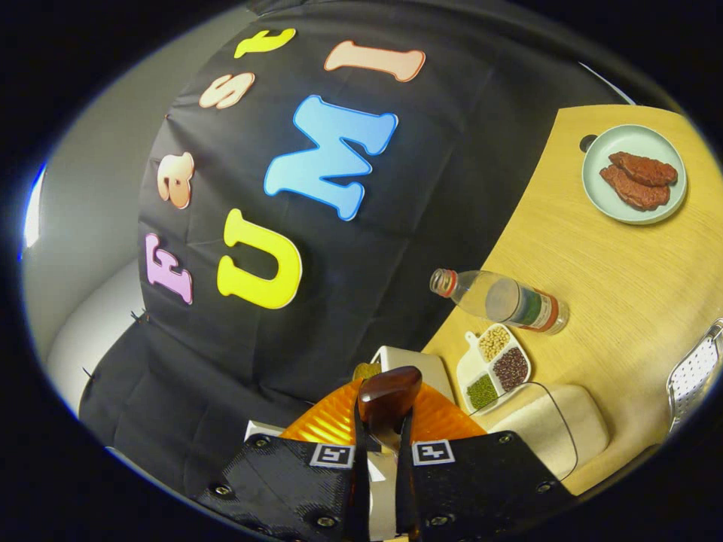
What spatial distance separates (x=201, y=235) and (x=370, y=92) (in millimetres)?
732

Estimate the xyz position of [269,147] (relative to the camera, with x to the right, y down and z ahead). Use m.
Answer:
(-0.274, -0.403, 0.582)

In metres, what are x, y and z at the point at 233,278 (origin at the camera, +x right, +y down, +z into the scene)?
(-0.429, 0.025, 0.733)

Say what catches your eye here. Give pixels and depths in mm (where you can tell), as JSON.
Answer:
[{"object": "bottle", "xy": [506, 300], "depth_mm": 238}, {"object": "perforated metal holder", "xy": [694, 369]}, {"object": "wooden spoon", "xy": [388, 395], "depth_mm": 87}]

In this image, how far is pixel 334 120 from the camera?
1.728ft

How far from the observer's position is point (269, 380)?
86.3cm

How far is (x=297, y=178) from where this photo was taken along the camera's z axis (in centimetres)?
60.1

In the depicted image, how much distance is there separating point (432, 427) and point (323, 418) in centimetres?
4.8

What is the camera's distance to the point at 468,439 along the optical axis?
0.198 feet

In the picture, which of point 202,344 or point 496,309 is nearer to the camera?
point 496,309

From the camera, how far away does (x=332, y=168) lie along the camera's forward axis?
1.904ft

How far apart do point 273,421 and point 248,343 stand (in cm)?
47.5

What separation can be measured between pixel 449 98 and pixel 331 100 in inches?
12.28

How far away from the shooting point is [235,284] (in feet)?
2.43

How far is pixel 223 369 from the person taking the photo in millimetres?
866

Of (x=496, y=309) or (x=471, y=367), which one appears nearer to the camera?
(x=496, y=309)

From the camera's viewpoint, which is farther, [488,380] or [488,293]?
[488,380]

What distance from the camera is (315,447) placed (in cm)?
6.2
